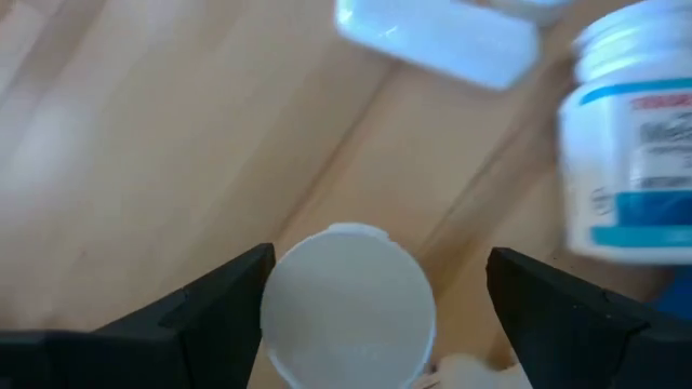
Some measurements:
<question>To have my jaws aim straight at the blue-printed label at column 630, row 129, which way in my camera view: up or down?</question>
<answer>up</answer>
<question>How far away is the small white round-capped bottle at column 346, row 306 from the hand's fingertips, in m?</question>
<answer>0.025 m</answer>
<question>Check: the blue-printed label at column 630, row 129 lies to the left of the end effector? Return a boolean.</question>
<answer>false</answer>
